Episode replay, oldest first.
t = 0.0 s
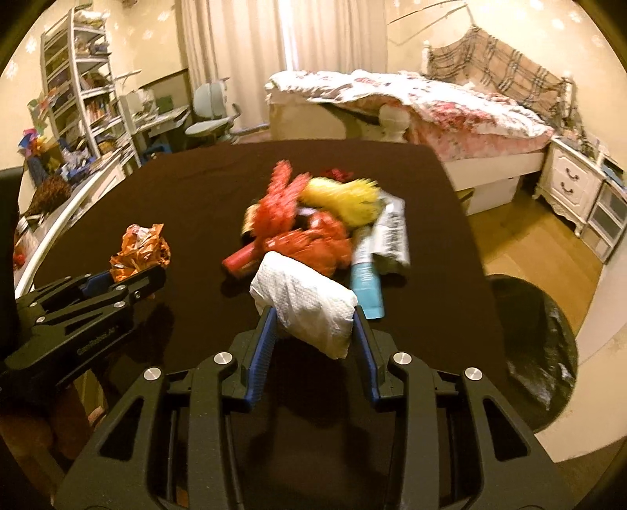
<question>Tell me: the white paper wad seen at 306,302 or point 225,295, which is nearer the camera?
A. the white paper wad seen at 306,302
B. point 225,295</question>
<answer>A.</answer>
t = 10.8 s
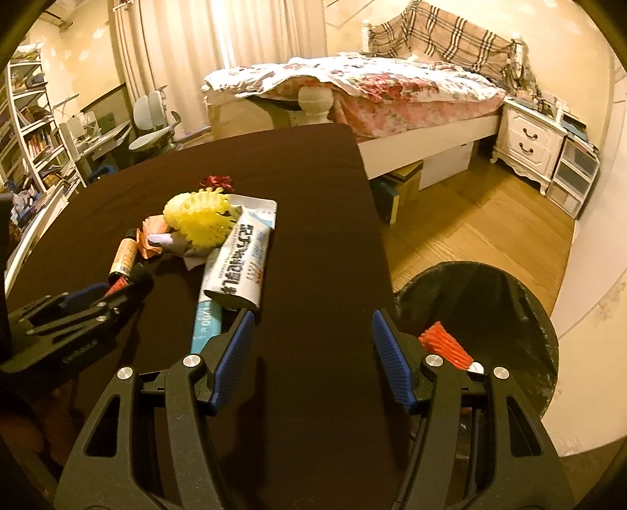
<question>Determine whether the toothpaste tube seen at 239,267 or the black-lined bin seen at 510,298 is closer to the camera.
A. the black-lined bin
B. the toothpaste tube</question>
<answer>B.</answer>
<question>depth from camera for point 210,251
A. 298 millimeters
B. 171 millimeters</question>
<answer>B.</answer>
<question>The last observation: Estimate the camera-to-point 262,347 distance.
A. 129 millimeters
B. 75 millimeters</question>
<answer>A.</answer>
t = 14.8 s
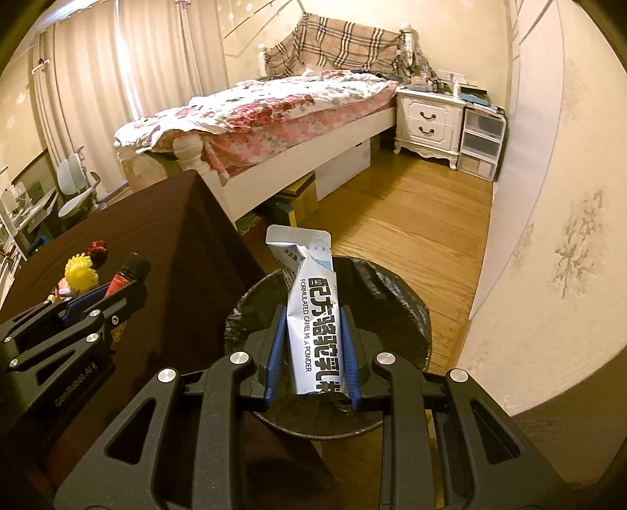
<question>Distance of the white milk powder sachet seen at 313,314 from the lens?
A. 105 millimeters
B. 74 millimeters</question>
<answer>A.</answer>
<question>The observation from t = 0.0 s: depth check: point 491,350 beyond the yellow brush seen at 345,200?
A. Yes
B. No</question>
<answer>B.</answer>
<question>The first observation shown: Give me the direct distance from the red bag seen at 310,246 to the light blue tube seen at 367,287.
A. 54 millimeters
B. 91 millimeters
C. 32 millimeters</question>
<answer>A.</answer>
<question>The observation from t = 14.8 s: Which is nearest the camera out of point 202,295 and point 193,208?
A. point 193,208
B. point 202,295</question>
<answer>B.</answer>
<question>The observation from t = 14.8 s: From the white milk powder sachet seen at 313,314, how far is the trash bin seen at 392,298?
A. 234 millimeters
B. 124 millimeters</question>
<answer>A.</answer>
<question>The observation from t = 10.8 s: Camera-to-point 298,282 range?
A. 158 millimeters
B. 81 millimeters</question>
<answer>A.</answer>
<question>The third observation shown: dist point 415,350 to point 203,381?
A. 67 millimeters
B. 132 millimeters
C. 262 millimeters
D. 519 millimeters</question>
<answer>C.</answer>
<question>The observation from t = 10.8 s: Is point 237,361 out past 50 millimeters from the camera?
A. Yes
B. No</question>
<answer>A.</answer>
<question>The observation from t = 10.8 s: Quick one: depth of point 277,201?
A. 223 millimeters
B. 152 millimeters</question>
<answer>A.</answer>
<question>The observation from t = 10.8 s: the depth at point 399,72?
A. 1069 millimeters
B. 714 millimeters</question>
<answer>B.</answer>
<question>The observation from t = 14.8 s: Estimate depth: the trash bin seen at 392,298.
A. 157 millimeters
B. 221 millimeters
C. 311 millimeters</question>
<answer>C.</answer>
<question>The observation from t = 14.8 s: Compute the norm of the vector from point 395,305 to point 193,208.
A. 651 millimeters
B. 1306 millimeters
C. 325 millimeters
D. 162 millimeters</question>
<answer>C.</answer>
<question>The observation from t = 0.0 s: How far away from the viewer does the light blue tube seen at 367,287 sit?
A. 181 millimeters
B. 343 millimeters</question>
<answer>A.</answer>
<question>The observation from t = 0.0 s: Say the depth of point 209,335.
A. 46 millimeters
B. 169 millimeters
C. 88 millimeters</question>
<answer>B.</answer>
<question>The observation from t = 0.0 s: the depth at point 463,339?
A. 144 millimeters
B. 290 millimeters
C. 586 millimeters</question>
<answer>A.</answer>
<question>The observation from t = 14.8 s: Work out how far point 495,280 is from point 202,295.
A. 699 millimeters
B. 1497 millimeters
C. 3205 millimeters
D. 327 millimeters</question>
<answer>A.</answer>
